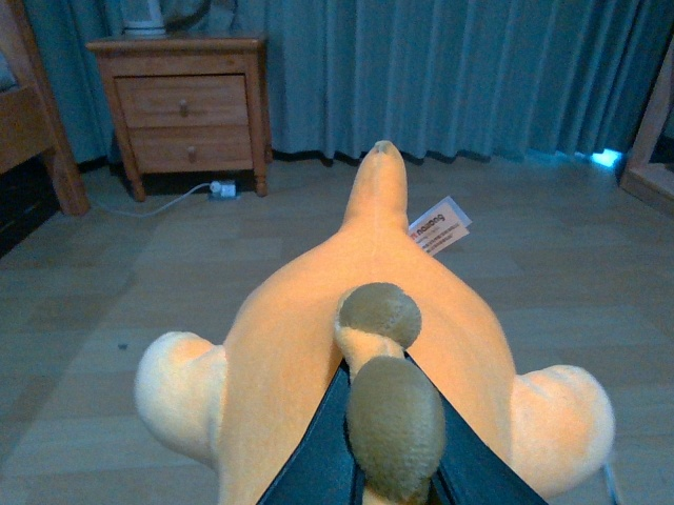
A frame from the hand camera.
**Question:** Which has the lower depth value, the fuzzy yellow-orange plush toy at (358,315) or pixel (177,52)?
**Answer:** Should be the fuzzy yellow-orange plush toy at (358,315).

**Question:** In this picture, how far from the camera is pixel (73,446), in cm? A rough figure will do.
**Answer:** Somewhere near 67 centimetres.

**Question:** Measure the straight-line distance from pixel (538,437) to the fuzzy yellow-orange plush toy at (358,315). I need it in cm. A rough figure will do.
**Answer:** 9 centimetres

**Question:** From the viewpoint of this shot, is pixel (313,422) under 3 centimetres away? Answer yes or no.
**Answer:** no

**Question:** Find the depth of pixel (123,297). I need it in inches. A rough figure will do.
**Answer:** Estimated at 39 inches.

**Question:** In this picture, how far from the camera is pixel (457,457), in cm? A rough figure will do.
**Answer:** The camera is 6 centimetres from pixel (457,457).

